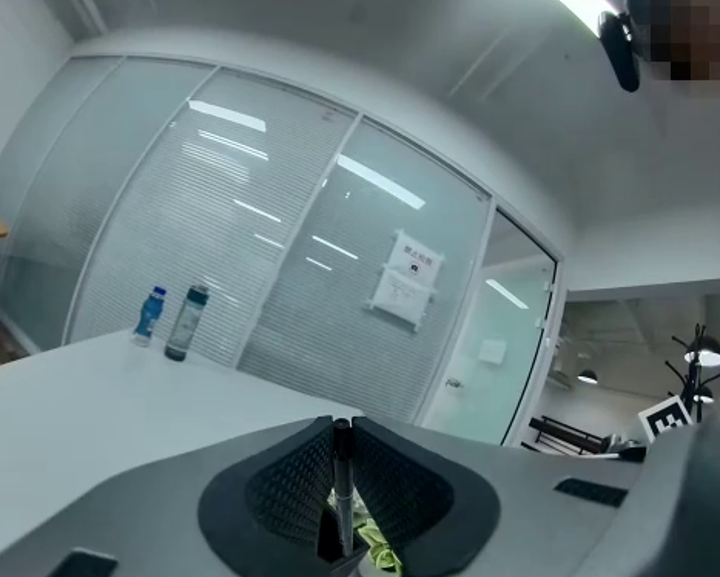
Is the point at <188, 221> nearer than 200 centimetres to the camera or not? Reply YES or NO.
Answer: YES
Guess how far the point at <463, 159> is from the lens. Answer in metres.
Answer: 1.558 metres
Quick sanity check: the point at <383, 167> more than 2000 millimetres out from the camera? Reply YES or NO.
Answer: NO
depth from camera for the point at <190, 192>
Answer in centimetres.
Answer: 104.9 centimetres
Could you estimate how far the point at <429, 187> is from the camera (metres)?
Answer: 1.444 metres
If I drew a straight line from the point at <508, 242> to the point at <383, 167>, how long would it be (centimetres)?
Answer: 114.2 centimetres
